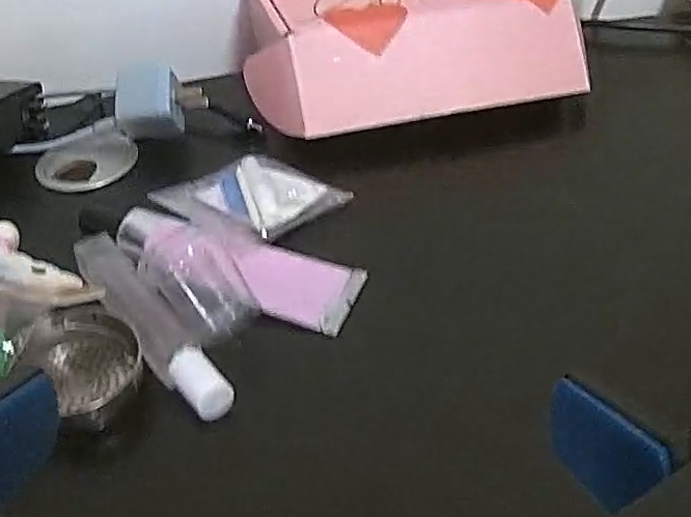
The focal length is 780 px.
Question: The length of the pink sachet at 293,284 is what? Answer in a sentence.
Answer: The longest visible dimension of the pink sachet at 293,284 is 0.047 m.

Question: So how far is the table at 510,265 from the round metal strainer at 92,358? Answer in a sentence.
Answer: Between the table and the round metal strainer, the distance is 0.177 m.

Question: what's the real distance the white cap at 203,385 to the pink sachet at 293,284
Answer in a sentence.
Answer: The white cap and the pink sachet at 293,284 are 0.069 m apart.

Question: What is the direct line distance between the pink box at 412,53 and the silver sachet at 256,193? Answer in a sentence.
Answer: From the pink box to the silver sachet at 256,193 it is 0.117 m.

